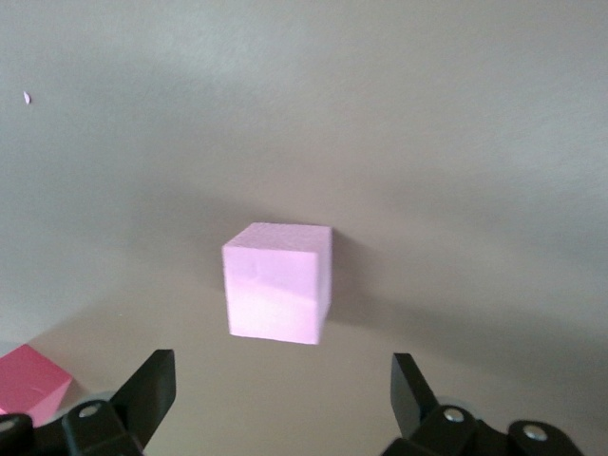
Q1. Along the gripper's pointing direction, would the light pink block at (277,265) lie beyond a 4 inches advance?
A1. no

